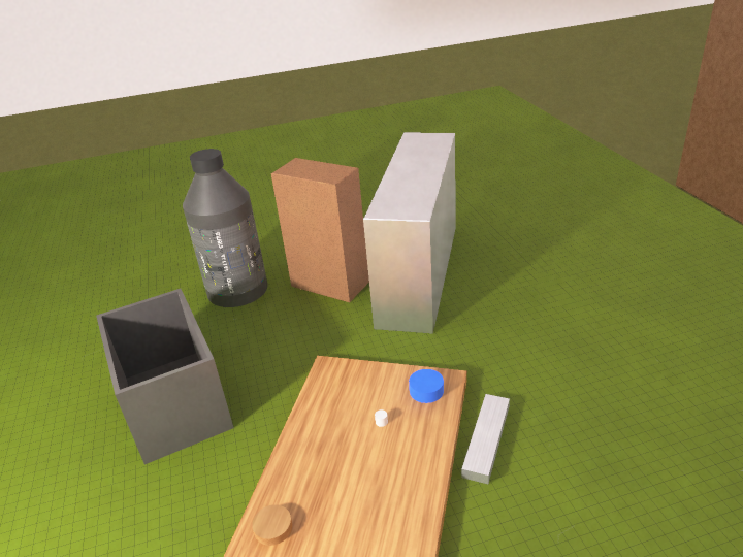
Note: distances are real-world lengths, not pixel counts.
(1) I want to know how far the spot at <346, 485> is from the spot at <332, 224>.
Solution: ~26 centimeters
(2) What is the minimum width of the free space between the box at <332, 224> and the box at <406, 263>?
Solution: ~2 centimeters
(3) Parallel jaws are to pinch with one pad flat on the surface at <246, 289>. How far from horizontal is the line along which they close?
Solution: ~1 deg
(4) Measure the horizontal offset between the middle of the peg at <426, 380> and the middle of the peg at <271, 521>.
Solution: ~17 centimeters
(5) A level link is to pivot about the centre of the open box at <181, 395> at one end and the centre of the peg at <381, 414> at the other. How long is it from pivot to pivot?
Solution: ~19 centimeters
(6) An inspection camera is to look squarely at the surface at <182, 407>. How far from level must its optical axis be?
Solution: ~0 deg
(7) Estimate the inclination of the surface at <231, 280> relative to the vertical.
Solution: ~0 deg
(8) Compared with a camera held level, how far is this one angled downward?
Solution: ~34 deg
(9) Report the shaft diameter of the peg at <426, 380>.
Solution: ~3 centimeters
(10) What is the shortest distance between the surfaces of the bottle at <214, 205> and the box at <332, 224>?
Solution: ~3 centimeters
